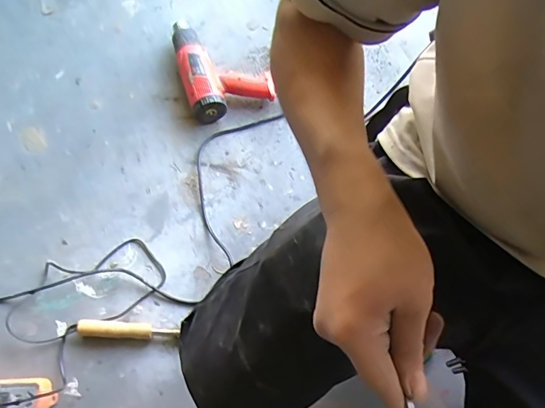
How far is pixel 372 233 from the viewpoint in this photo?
9.62 inches

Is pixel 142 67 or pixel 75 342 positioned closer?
pixel 75 342

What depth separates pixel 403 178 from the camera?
40.9 cm

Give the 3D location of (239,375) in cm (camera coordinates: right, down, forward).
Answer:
(-3.4, 17.4, 41.6)

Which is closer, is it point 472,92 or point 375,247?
point 375,247

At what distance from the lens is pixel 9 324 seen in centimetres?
71.1

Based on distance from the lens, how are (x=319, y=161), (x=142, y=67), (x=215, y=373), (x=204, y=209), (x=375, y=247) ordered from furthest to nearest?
(x=142, y=67), (x=204, y=209), (x=215, y=373), (x=319, y=161), (x=375, y=247)

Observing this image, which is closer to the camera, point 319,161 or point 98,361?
point 319,161

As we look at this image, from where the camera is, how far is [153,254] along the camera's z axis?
776 mm

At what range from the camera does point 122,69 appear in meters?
0.969

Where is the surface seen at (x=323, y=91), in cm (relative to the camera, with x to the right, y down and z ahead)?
(3.8, -8.5, 31.0)

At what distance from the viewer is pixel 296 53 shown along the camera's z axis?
12.79 inches

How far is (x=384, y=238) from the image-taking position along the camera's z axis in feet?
0.799

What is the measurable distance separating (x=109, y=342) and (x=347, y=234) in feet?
1.951

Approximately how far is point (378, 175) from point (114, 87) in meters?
0.843

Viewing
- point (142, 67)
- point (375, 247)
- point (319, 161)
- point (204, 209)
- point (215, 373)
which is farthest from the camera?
point (142, 67)

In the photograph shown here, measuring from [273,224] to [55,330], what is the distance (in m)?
0.434

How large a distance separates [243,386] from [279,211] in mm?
436

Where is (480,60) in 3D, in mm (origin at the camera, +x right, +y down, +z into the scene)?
(133, -92, 266)

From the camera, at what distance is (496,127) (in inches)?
11.80

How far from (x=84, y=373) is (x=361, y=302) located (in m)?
0.630

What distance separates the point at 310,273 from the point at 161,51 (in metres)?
0.789

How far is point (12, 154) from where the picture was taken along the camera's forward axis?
2.786 feet
